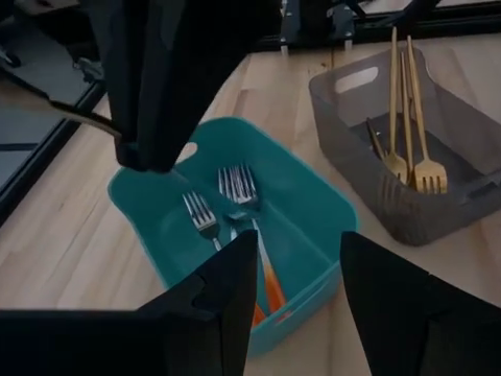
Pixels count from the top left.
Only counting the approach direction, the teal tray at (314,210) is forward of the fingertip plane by 179 millimeters.
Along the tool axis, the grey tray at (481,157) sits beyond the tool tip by 235 millimeters.
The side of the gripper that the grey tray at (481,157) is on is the right.
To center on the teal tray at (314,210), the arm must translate right.
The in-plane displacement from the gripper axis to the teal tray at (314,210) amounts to 24 millimeters to the right and 63 millimeters down.
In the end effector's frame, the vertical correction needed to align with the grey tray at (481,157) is 28 millimeters down.
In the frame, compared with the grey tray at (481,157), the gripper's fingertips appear lower.
